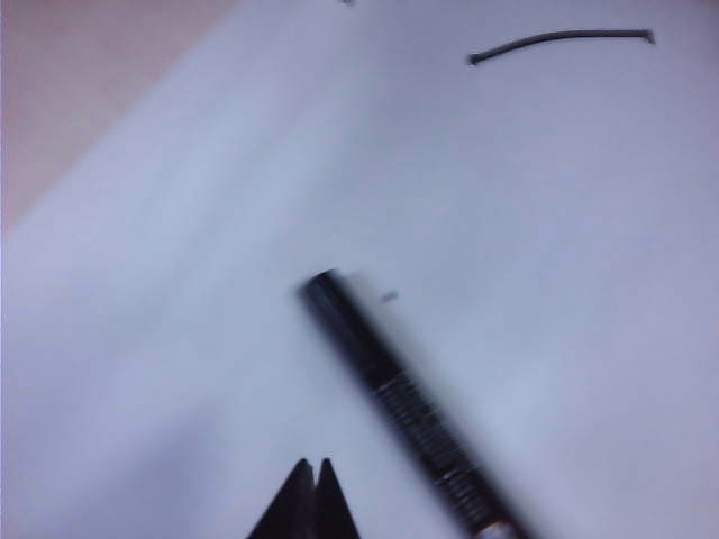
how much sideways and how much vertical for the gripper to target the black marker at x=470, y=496 4.0 centimetres to the right; 6.2 centimetres down
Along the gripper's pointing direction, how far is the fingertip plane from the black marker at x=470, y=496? 3.7 centimetres
